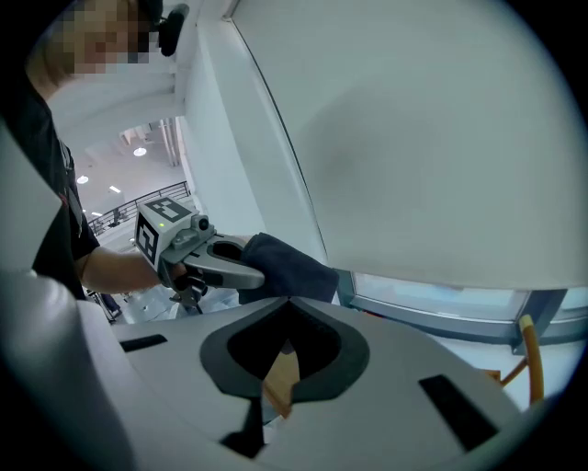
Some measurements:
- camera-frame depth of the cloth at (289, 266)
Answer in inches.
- approximately 6.6 inches
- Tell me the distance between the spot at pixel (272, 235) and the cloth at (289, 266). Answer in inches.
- approximately 13.6 inches
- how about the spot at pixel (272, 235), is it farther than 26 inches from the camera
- no
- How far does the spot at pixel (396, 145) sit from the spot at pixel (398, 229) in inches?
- approximately 9.0 inches
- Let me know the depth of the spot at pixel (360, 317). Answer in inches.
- approximately 2.7 inches
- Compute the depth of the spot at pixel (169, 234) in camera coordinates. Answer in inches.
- approximately 5.1 inches
